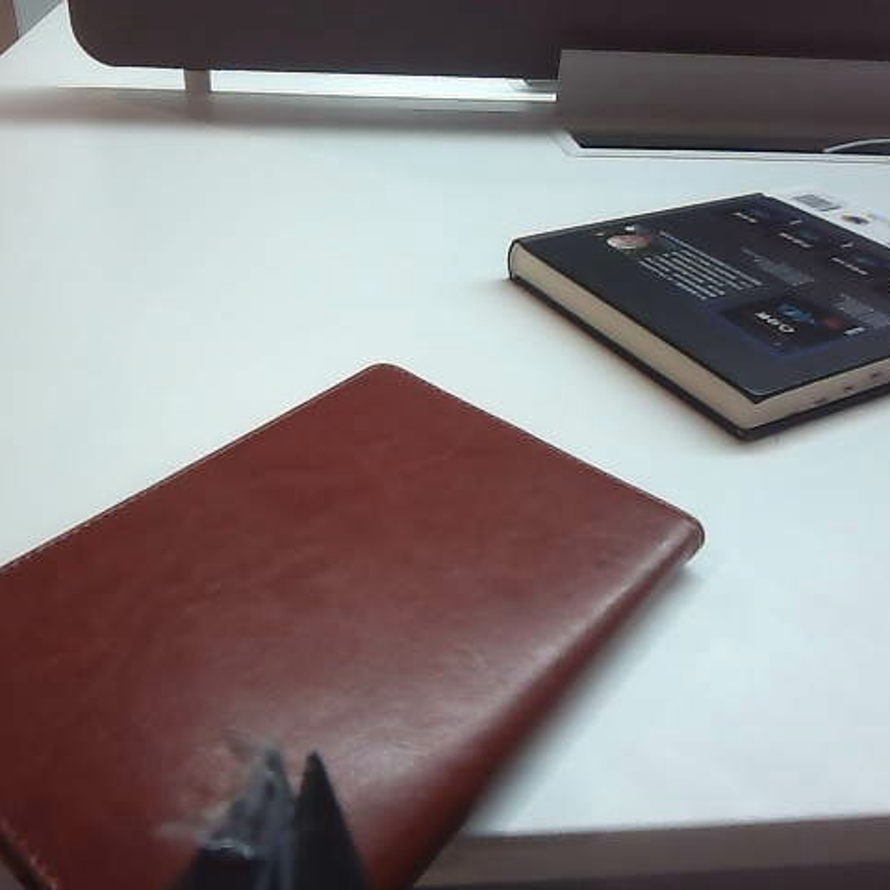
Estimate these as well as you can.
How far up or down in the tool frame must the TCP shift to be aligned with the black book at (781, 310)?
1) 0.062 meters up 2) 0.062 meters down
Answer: 2)
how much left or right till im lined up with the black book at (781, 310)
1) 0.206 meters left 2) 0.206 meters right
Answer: 2)
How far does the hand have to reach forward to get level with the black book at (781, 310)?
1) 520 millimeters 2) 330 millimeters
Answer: 2)
